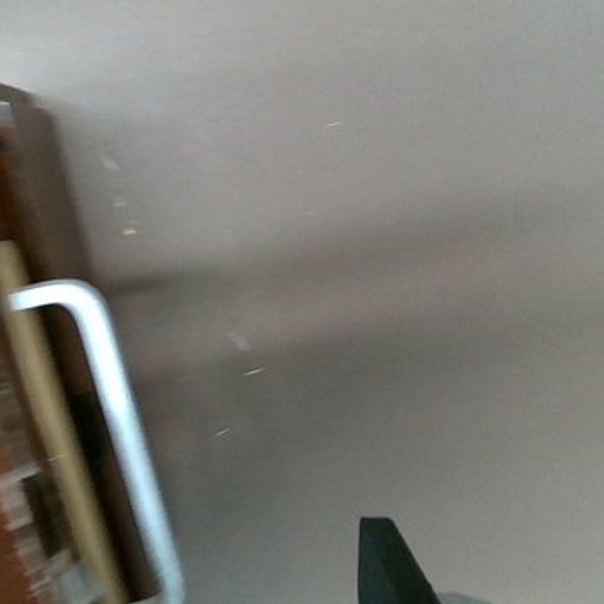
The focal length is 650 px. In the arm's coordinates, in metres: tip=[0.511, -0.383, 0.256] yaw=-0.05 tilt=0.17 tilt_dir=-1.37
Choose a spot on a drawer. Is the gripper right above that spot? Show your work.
Drawer: at (30, 432)
Going straight down, the gripper lands at: (175, 284)
Error right in the picture ~ -0.053 m
Error up in the picture ~ -0.010 m
Picture right, in the arm's axes = (cos(yaw), sin(yaw)) = (cos(-0.05), sin(-0.05)) = (0.999, -0.050)
Picture up, in the arm's axes = (-sin(yaw), cos(yaw)) = (0.050, 0.999)
Move = error right * picture right + error up * picture up = -0.053 * (0.999, -0.050) + (-0.010) * (0.050, 0.999) = (-0.053, -0.007) m
New position = tip + move = (0.511, -0.383) + (-0.053, -0.007) = (0.458, -0.390) m
Distance to move = sqrt((-0.053)**2 + (-0.007)**2) = 0.053 m
Lined up (within 0.02 m)? 0.053 >= 0.02, so no
